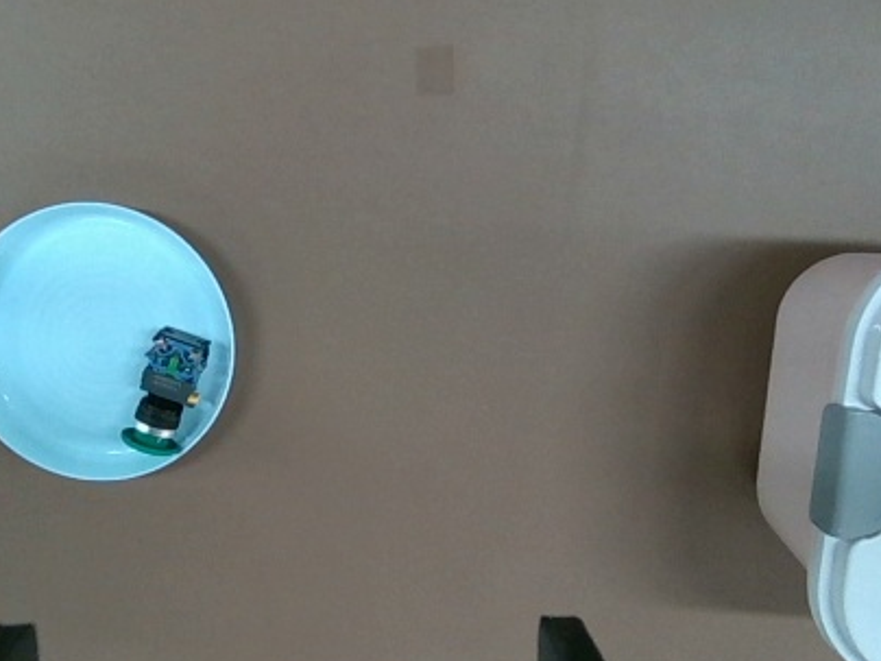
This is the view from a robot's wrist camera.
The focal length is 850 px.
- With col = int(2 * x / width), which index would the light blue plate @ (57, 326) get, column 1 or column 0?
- Column 0
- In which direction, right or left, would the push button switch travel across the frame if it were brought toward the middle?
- Right
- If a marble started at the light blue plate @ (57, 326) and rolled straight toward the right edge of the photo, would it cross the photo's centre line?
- Yes
